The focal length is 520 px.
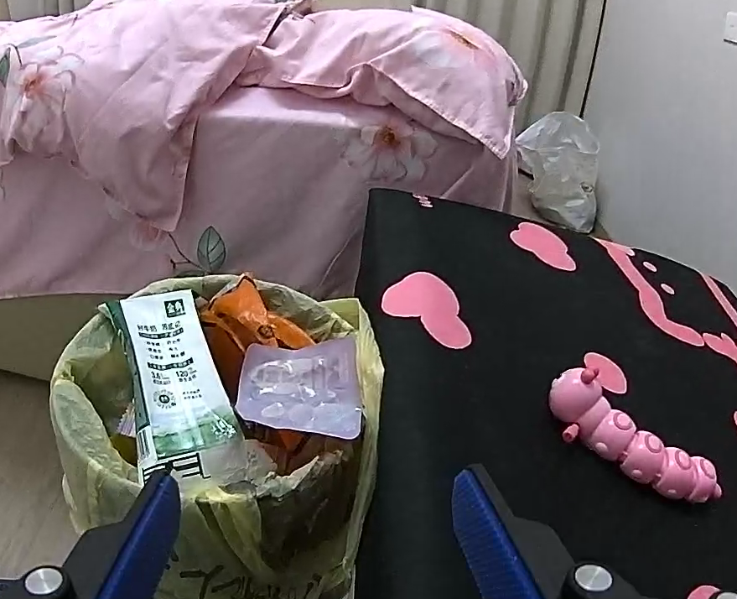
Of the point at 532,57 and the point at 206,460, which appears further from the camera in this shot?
the point at 532,57

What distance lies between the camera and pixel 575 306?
17.13 inches

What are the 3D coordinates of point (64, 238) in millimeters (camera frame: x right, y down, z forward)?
(-441, -100, 658)

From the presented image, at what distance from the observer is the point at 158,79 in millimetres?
525

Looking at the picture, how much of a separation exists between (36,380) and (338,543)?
0.888 meters

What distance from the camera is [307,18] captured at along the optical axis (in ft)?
1.956

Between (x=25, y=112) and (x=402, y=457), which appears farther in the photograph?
(x=25, y=112)

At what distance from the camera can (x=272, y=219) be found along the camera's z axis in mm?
632

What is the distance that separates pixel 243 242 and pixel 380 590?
1.708ft

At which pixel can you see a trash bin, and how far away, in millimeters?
(118, 480), 232 millimeters

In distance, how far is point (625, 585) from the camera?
69 millimetres

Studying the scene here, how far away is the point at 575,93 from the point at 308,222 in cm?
200.6

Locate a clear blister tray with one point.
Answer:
(303,393)

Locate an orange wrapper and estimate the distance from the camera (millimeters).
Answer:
(248, 320), 338 millimeters

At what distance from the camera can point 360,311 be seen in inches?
14.58

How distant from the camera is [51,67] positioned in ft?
1.502

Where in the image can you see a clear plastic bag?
(561,162)

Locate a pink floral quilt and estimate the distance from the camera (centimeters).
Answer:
[168,96], 53.2 centimeters

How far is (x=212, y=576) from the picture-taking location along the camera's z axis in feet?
0.836

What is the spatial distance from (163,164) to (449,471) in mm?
483

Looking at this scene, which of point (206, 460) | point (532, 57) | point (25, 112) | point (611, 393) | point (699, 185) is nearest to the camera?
point (206, 460)

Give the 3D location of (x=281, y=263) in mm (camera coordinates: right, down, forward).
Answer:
(-113, -47, 665)
